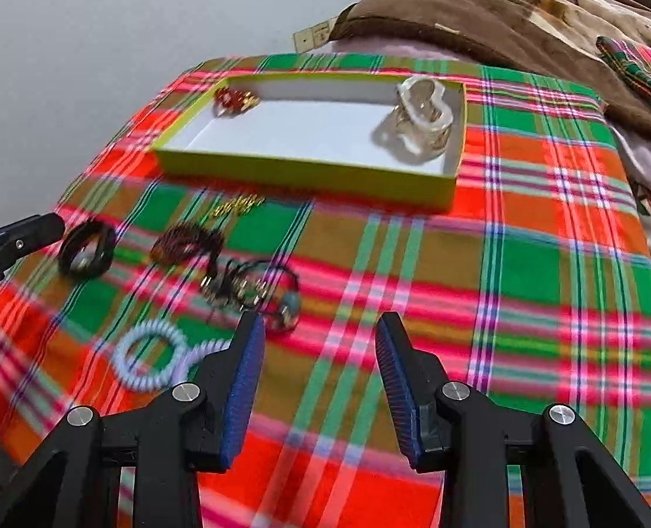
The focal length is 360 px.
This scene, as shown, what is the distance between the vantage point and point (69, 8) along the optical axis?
54.7cm

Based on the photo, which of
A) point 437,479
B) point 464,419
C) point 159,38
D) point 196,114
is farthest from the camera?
point 159,38

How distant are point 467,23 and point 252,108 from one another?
38.4 centimetres

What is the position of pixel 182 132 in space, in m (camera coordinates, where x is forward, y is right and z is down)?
(0.342, -0.151, -0.136)

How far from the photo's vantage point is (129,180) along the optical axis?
33.6 centimetres

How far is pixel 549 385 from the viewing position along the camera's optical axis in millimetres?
167

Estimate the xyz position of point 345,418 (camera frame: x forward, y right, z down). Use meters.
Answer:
(0.179, 0.011, 0.082)

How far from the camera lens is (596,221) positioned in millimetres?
221

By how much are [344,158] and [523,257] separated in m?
0.17

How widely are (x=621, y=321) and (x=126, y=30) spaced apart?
109.7 cm

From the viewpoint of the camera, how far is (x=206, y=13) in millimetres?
835

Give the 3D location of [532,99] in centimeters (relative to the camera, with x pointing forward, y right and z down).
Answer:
(32.9, 23.4, -17.9)

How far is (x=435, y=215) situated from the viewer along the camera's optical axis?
0.819 ft

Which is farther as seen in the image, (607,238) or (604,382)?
(607,238)

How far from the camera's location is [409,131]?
28.1cm

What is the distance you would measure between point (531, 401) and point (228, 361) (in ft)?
0.53

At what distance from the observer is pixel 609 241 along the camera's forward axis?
0.683ft

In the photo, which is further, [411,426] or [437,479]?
[437,479]

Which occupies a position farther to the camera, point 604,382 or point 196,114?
point 196,114

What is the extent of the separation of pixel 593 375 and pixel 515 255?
0.318 feet

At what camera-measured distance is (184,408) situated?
73 mm

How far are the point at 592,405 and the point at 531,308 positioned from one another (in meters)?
0.07

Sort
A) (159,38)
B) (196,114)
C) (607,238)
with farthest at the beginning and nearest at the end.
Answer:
(159,38) > (196,114) > (607,238)
